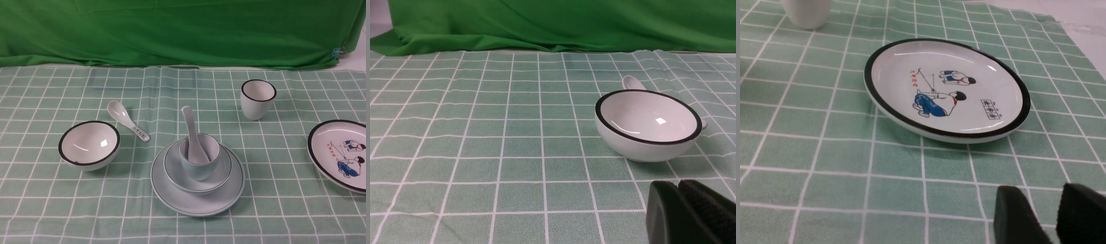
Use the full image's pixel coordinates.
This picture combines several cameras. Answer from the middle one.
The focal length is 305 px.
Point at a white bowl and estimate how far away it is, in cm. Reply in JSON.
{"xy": [647, 123], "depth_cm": 36.8}
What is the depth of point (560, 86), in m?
0.498
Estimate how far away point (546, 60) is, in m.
0.579
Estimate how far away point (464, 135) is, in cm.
37.9
